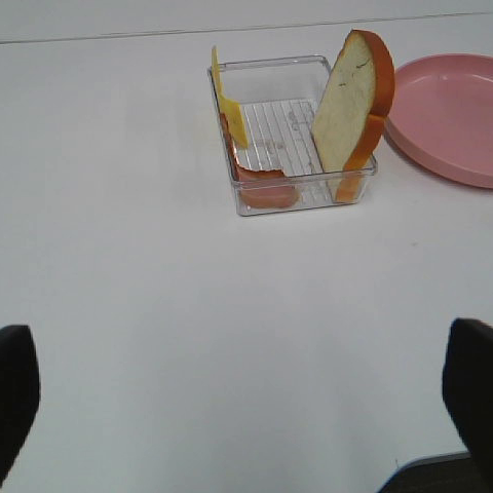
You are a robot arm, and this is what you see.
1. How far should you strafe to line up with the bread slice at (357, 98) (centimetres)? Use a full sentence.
In the left-right direction, the bread slice at (357, 98) is displaced from the claw by 11 centimetres right.
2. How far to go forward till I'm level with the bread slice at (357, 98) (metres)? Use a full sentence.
Projected onto the approach axis, the distance from the fingertips to the bread slice at (357, 98) comes to 0.35 metres.
